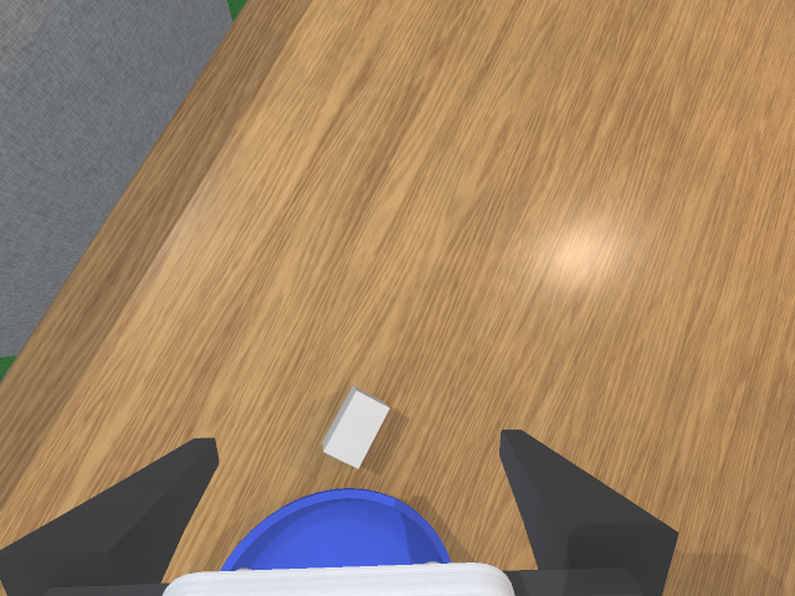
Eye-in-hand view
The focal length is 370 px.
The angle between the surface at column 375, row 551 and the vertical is 90°.
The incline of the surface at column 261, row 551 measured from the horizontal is 21°.
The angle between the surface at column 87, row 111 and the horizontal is 90°.
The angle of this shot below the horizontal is 77°.
